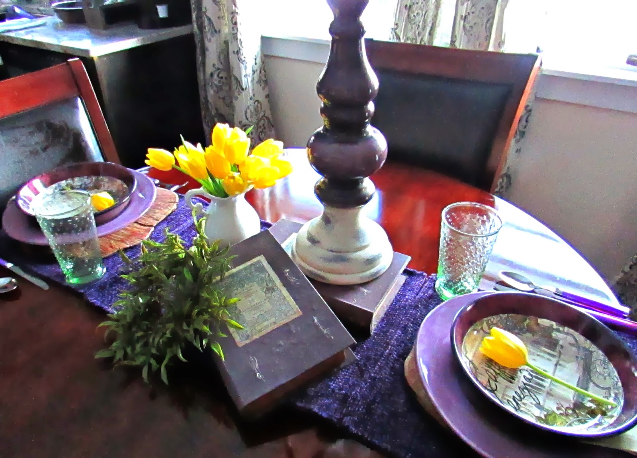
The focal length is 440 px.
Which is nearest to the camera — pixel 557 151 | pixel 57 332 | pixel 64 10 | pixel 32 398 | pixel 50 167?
pixel 32 398

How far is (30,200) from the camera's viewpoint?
845mm

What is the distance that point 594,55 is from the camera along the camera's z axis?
146cm

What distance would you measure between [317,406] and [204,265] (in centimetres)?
22

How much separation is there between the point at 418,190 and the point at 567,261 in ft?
1.11

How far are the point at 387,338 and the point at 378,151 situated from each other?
0.26 meters

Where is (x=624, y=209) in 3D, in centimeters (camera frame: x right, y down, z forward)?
(101, -6, 147)

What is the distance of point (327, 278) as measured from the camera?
643 millimetres

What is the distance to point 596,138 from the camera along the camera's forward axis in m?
1.42

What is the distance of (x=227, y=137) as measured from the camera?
615 mm

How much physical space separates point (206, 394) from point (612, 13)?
164cm

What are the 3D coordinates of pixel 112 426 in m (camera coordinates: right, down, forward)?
(-0.24, 0.23, 0.51)

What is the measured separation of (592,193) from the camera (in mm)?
1499

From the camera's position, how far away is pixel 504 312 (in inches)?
23.5

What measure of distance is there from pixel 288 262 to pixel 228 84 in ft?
5.04

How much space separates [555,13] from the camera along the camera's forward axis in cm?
143

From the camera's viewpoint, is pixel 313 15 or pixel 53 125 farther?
pixel 313 15

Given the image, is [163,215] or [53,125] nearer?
[163,215]

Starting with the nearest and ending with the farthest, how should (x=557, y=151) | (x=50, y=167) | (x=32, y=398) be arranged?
(x=32, y=398) < (x=50, y=167) < (x=557, y=151)

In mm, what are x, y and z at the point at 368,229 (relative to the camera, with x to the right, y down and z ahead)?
(76, 1, 669)

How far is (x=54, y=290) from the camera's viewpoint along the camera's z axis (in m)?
0.71

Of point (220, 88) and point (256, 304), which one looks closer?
point (256, 304)

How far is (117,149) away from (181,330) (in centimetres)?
156
